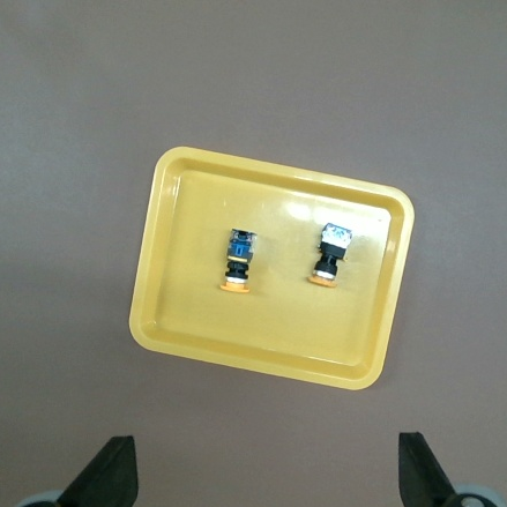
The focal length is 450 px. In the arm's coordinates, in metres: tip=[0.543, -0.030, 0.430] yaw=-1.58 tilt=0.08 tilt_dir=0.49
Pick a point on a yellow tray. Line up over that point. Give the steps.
Yellow tray: pixel (260, 342)
Where the gripper would land: (298, 307)
Error right in the picture: about -0.052 m
Error up in the picture: about -0.046 m
Picture right, in the arm's axes = (cos(yaw), sin(yaw)) = (cos(-1.58), sin(-1.58)) = (-0.009, -1.000)
Picture up, in the arm's axes = (-sin(yaw), cos(yaw)) = (1.000, -0.009)
Move = error right * picture right + error up * picture up = -0.052 * (-0.009, -1.000) + (-0.046) * (1.000, -0.009) = (-0.046, 0.052) m
New position = tip + move = (0.543, -0.030) + (-0.046, 0.052) = (0.497, 0.022) m
Distance to move = sqrt((-0.046)^2 + 0.052^2) = 0.069 m
Already lined up (within 0.02 m)? 0.069 >= 0.02, so no
